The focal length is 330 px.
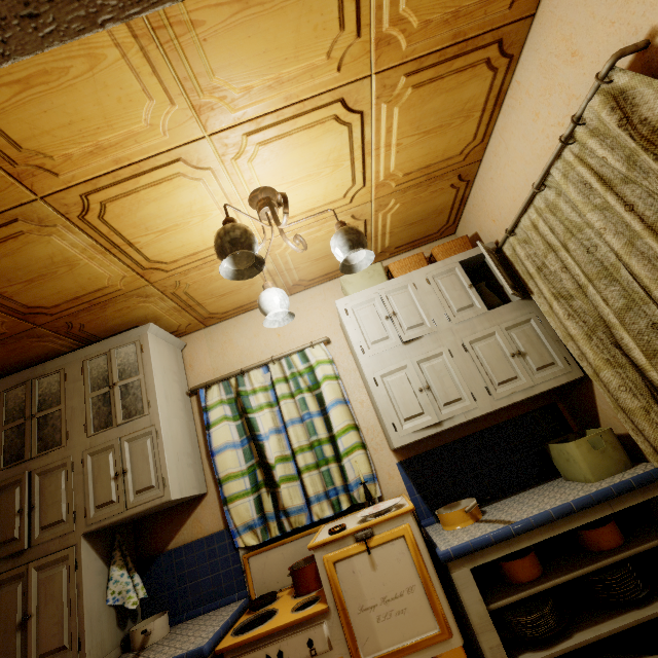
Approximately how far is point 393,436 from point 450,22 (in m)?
2.16

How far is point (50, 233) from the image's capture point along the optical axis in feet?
5.65

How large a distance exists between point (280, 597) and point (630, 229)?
278cm

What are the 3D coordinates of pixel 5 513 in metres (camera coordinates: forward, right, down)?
(2.18, -2.14, 1.22)

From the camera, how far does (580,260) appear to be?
5.46 ft

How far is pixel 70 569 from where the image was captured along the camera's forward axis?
202 centimetres

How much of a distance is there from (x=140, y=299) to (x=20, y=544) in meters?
1.72

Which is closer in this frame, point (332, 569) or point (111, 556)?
point (332, 569)

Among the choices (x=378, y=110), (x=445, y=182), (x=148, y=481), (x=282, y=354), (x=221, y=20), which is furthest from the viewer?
(x=282, y=354)

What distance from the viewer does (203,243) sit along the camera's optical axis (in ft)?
7.02

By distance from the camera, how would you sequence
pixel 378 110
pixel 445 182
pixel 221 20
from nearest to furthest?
pixel 221 20
pixel 378 110
pixel 445 182

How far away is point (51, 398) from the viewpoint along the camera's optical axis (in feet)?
8.11

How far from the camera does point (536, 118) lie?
1.78 m

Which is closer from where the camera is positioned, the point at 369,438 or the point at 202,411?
the point at 369,438

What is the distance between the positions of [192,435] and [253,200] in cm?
188

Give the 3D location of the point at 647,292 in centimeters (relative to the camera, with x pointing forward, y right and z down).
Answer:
(143, 138, -16)

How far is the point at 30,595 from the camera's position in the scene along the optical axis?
199 centimetres

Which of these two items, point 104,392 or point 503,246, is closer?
point 503,246

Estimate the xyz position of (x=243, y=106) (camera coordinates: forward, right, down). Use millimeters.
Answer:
(1491, -389, -1009)

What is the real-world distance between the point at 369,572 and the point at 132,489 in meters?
1.59

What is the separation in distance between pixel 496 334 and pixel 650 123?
1.32 m

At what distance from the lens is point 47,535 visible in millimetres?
2113

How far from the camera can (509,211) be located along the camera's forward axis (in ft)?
7.43
